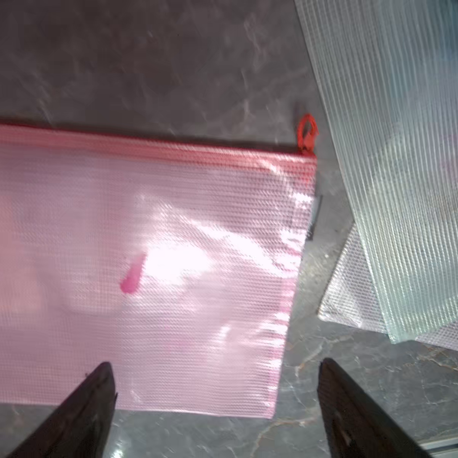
The along-axis distance from the fingertips to the pink stain at (131, 282) works out to 10.6 centimeters.
Relative to the end effector, the pink stain at (131, 282) falls on the left.
